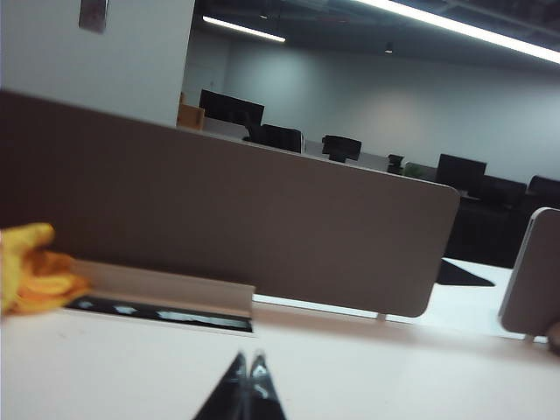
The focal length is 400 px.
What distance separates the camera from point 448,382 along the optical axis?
0.742 metres

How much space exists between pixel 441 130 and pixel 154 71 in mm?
3871

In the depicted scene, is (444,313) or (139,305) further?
(444,313)

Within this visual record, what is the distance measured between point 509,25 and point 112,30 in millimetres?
4181

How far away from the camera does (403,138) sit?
211.61 inches

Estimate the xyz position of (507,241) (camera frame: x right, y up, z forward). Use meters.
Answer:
(1.376, -0.188, 2.504)

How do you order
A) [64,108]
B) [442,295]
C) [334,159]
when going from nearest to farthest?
[64,108] → [442,295] → [334,159]

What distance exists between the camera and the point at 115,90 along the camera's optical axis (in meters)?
2.183

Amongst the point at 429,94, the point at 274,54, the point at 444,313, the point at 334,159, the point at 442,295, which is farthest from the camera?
the point at 274,54

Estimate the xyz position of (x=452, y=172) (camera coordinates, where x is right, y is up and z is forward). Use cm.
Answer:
(152.7, 35.4, 368.3)

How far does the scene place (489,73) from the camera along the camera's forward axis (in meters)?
4.767

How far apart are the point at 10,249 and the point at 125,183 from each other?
0.225 m

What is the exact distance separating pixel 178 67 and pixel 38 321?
6.912 feet

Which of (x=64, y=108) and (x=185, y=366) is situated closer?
(x=185, y=366)

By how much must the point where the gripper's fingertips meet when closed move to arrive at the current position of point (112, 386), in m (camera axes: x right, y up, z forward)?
(-0.234, -0.206, 0.460)

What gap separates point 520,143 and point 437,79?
53.08 inches

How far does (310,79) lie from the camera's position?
6135 millimetres

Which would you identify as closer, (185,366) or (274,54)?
(185,366)

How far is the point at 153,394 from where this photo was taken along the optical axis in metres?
0.556

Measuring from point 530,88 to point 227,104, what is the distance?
3392mm

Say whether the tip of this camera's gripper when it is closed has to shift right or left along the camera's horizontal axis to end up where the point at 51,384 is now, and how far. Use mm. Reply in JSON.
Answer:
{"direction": "left", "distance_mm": 307}

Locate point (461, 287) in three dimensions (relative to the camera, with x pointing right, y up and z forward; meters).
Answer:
(0.588, -0.258, 1.348)

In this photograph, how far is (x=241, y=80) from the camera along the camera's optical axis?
21.473ft

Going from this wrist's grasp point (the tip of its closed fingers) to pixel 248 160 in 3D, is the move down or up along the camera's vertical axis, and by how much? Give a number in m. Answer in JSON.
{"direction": "up", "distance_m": 0.141}

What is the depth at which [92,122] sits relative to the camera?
0.756 meters

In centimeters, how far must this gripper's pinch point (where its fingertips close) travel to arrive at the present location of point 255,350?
65.5

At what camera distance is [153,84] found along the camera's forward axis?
235.1 centimetres
